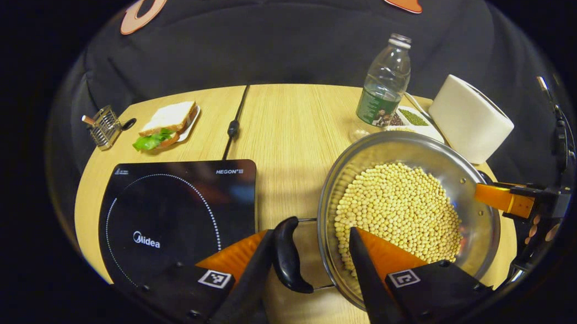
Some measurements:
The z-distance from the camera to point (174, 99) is 0.406 m.
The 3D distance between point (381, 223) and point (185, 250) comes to 0.224 m.
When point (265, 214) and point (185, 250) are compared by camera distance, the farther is point (265, 214).
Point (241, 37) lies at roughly 0.313 m from the camera.
